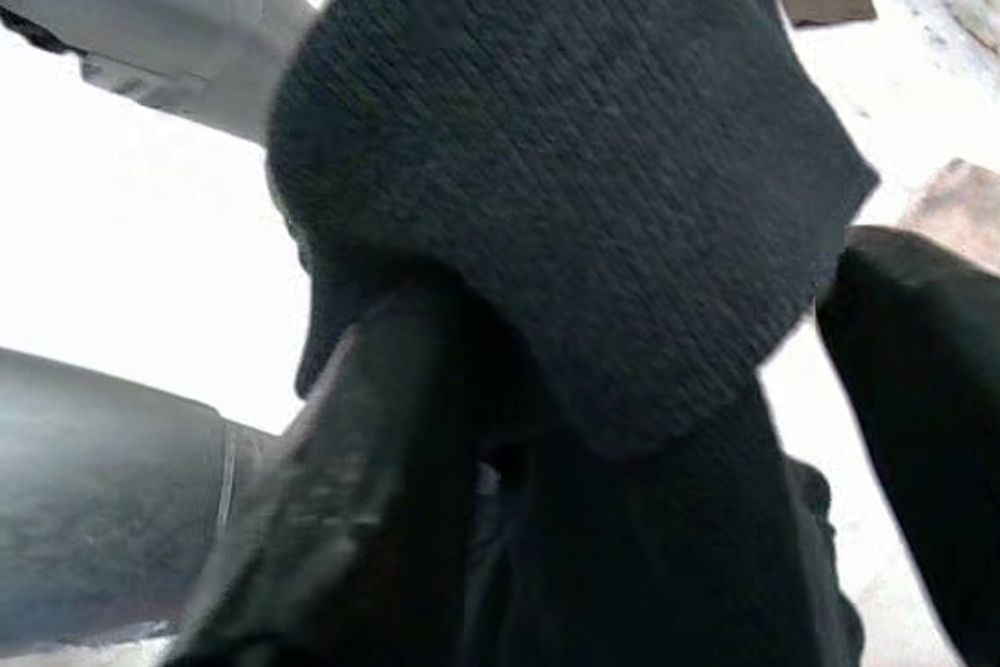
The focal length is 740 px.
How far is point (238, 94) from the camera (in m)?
0.376
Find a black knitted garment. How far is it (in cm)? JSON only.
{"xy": [554, 101], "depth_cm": 7.2}
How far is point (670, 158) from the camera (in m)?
0.072
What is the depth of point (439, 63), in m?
0.074
